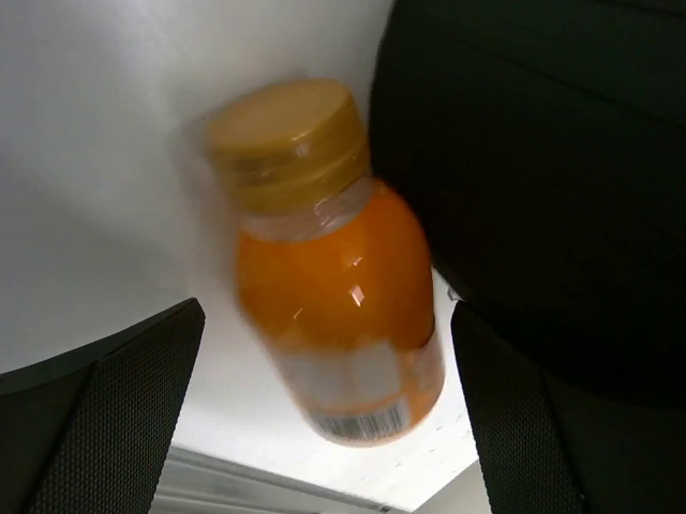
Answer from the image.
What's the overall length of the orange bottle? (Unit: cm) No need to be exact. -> 12
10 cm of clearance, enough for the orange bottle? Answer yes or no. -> Yes.
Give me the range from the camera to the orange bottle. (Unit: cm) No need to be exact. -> 11
